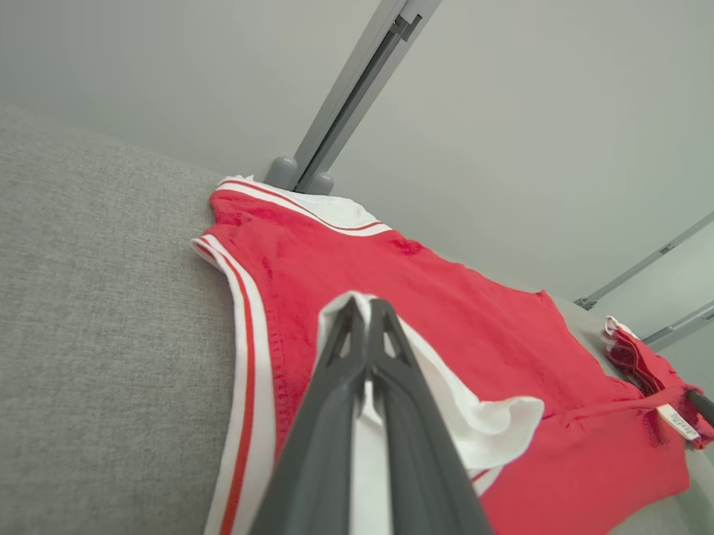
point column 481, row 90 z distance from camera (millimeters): 579
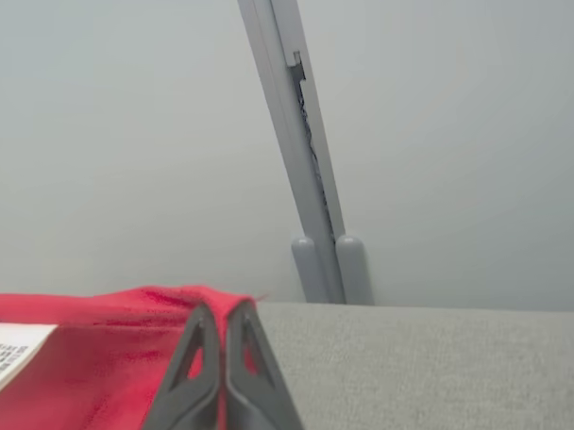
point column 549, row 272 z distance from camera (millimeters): 626
